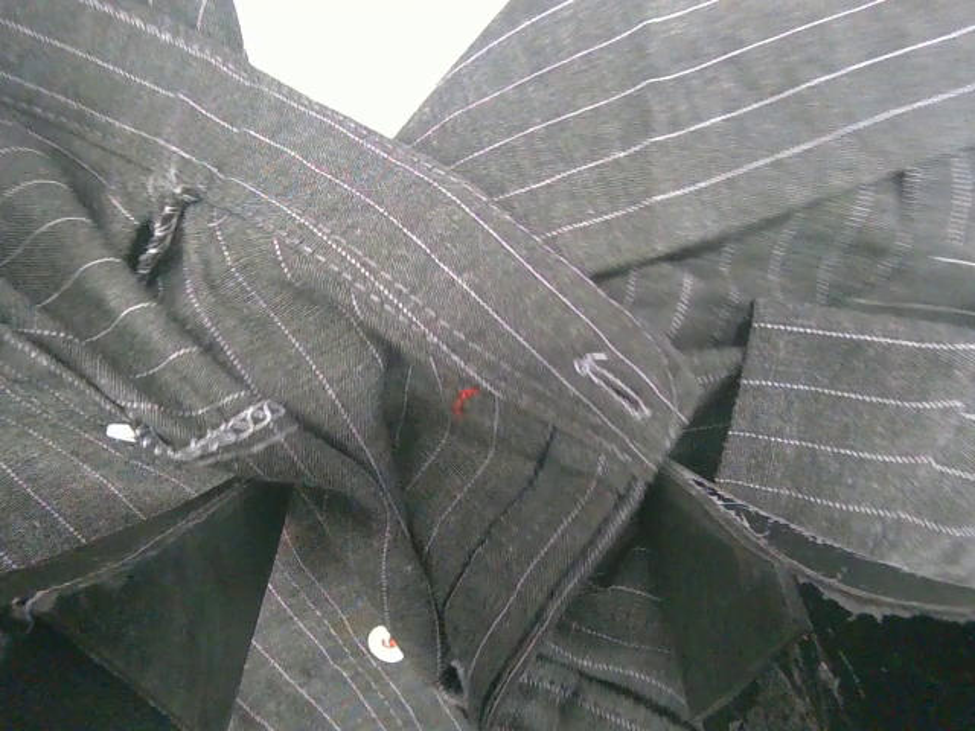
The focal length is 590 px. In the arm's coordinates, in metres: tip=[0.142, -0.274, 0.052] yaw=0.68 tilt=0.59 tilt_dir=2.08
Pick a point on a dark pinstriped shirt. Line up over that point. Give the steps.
Dark pinstriped shirt: pixel (476, 419)
Where the gripper would land: (462, 470)
Offset right in the picture ≈ 0.001 m
Offset up in the picture ≈ 0.022 m
Picture right, in the arm's axes = (cos(yaw), sin(yaw)) = (cos(0.68), sin(0.68)) = (0.778, 0.629)
Picture up, in the arm's axes = (-sin(yaw), cos(yaw)) = (-0.629, 0.778)
Move = offset right * picture right + offset up * picture up = 0.001 * (0.778, 0.629) + 0.022 * (-0.629, 0.778) = (-0.013, 0.018) m
New position = tip + move = (0.142, -0.274) + (-0.013, 0.018) = (0.129, -0.256) m
Distance to move = sqrt((-0.013)^2 + 0.018^2) = 0.022 m
Lined up to begin with (within 0.02 m)? 0.022 >= 0.02, so no
